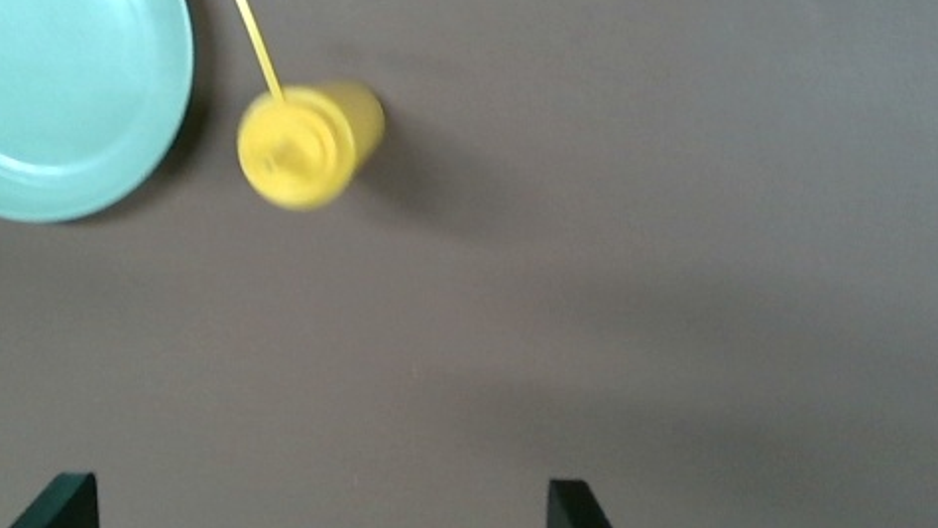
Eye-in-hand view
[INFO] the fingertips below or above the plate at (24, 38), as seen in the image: Below
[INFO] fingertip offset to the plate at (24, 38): Left by 19.4 cm, up by 13.0 cm, forward by 30.1 cm
